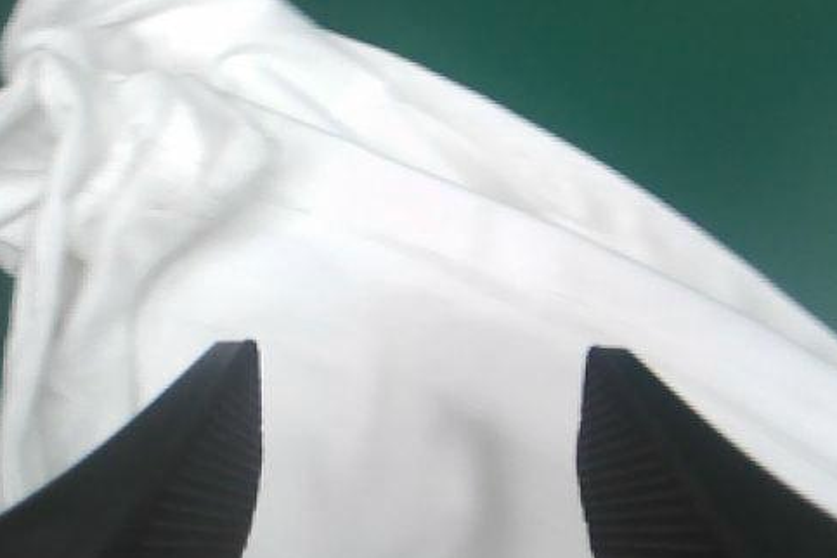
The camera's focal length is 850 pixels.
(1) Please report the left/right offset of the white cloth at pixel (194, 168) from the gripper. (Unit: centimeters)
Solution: Left: 6.7 cm.
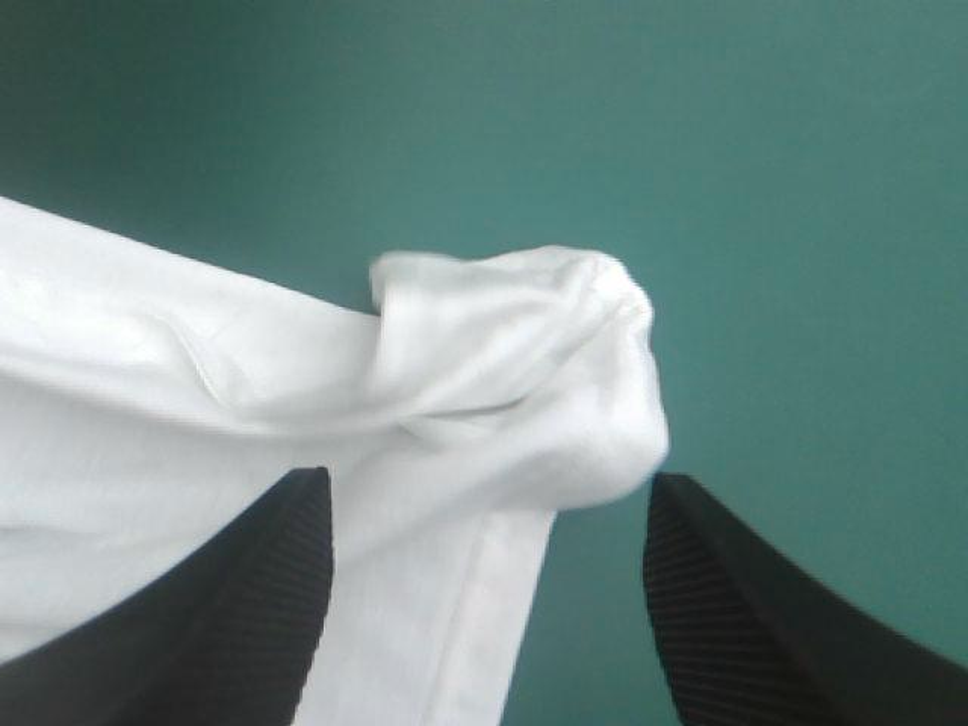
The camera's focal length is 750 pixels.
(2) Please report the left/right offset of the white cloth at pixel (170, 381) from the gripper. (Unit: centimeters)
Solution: Left: 9.2 cm.
